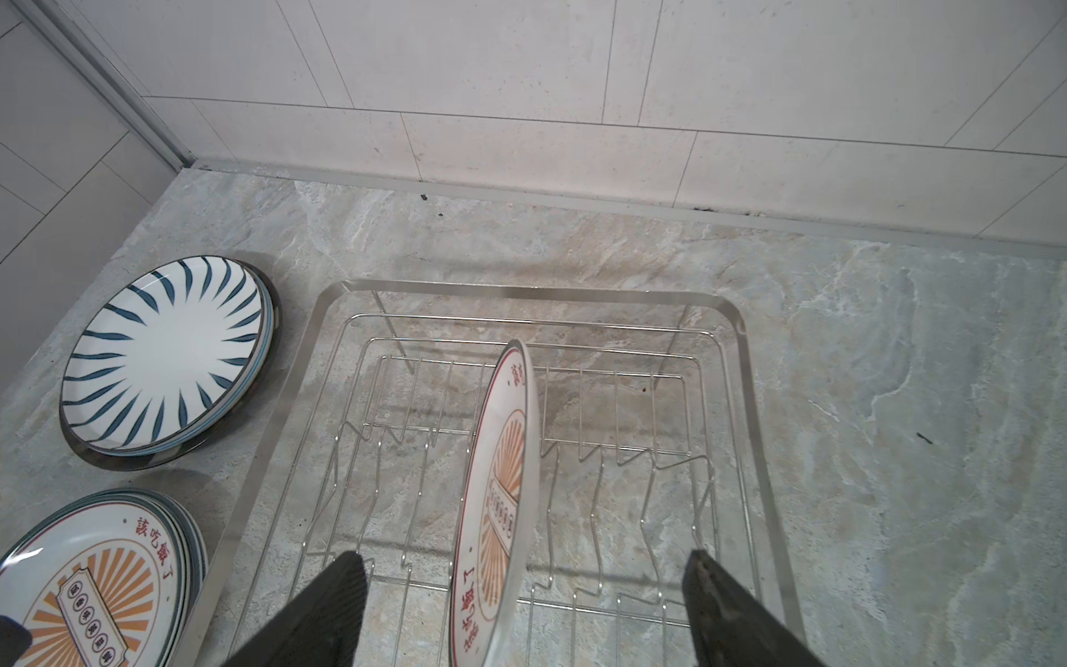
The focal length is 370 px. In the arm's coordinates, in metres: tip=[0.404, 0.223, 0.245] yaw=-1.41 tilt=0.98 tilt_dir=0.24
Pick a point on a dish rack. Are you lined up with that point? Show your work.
Dish rack: at (653, 466)
Spot straight below the gripper: (551, 577)
Gap right in the picture ≈ 0.088 m
Gap up in the picture ≈ 0.076 m
Picture right, in the arm's axes = (cos(yaw), sin(yaw)) = (cos(-1.41), sin(-1.41)) = (0.160, -0.987)
Picture up, in the arm's axes = (-sin(yaw), cos(yaw)) = (0.987, 0.160)
Move = gap right × picture right + gap up × picture up = 0.088 × (0.160, -0.987) + 0.076 × (0.987, 0.160) = (0.089, -0.075) m
New position = tip + move = (0.404, 0.223) + (0.089, -0.075) = (0.493, 0.148) m
Length of the move = √(0.089² + (-0.075)²) = 0.116 m
Lined up (within 0.02 m)? 0.116 ≥ 0.02, so no
